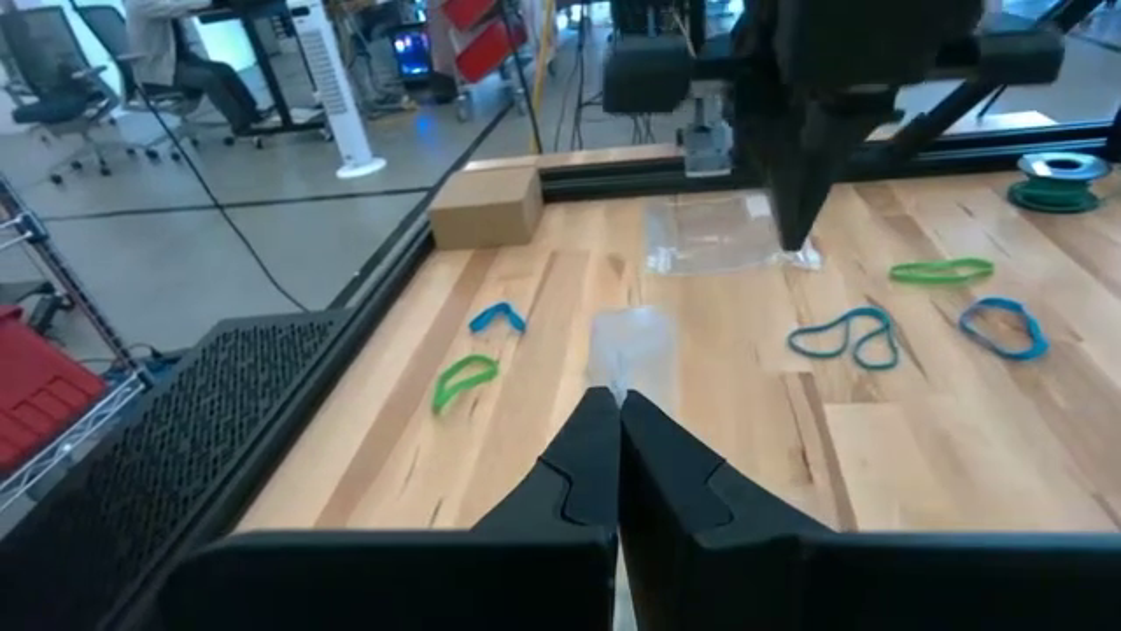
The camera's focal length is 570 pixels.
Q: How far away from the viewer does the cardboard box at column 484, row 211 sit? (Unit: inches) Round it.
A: roughly 23 inches
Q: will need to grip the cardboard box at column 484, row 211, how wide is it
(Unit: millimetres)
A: roughly 123 millimetres
